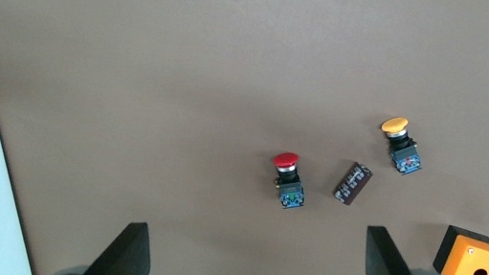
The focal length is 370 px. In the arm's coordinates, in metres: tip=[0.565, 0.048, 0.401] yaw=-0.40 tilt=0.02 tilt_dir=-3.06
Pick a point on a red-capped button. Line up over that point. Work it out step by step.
Red-capped button: at (286, 160)
Going straight down, the gripper lands at: (280, 106)
Gap right in the image ~ 0.009 m
Gap up in the image ~ -0.077 m
Image right, in the arm's axes = (cos(yaw), sin(yaw)) = (cos(-0.40), sin(-0.40)) = (0.921, -0.389)
Image up, in the arm's axes = (-sin(yaw), cos(yaw)) = (0.389, 0.921)
Move = gap right * image right + gap up * image up = 0.009 * (0.921, -0.389) + (-0.077) * (0.389, 0.921) = (-0.022, -0.074) m
Goal = tip + move = (0.565, 0.048) + (-0.022, -0.074) = (0.543, -0.026) m
Distance to move = sqrt((-0.022)**2 + (-0.074)**2) = 0.077 m
Lined up already (within 0.02 m)? 0.077 >= 0.02, so no
